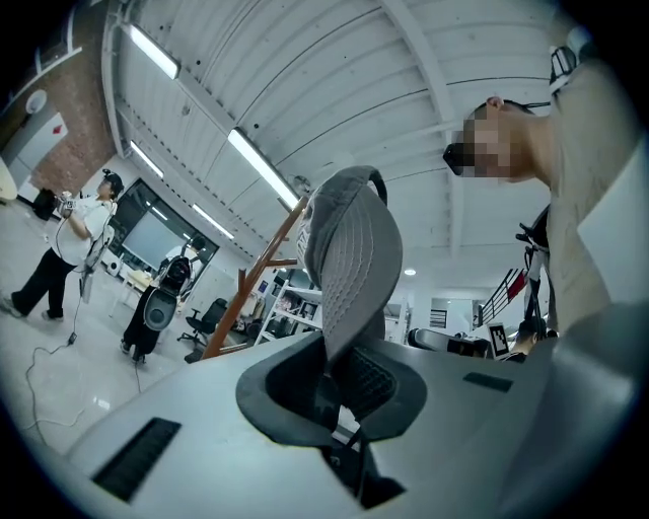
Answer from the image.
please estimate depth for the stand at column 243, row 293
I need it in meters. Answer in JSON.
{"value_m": 0.37}
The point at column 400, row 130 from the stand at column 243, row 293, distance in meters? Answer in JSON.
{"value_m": 1.64}
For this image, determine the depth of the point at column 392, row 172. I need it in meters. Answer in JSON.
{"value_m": 1.39}
